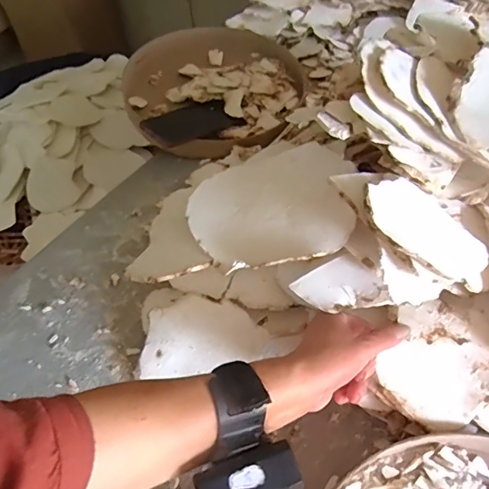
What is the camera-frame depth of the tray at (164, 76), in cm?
77.7
